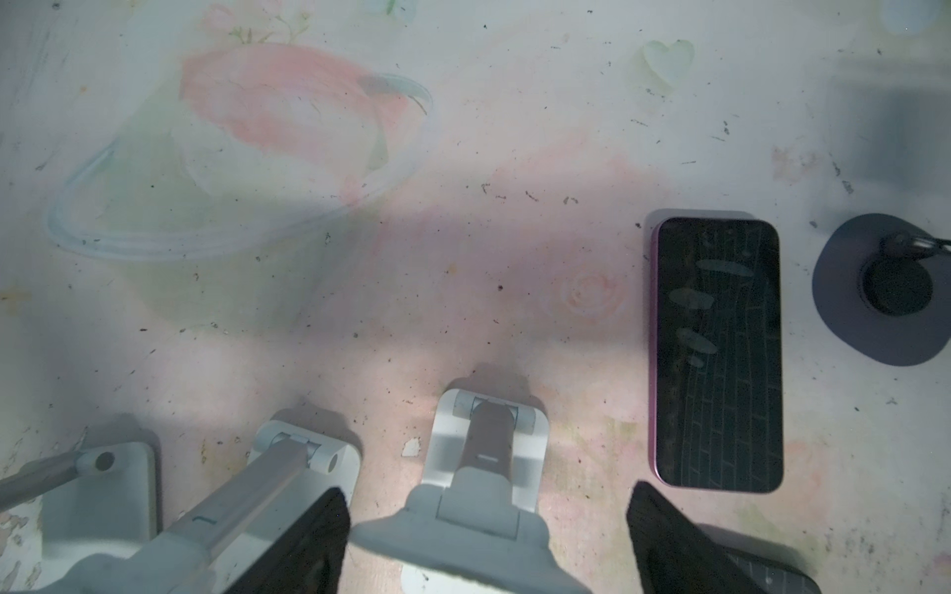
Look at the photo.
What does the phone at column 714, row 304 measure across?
About 7.3 centimetres.

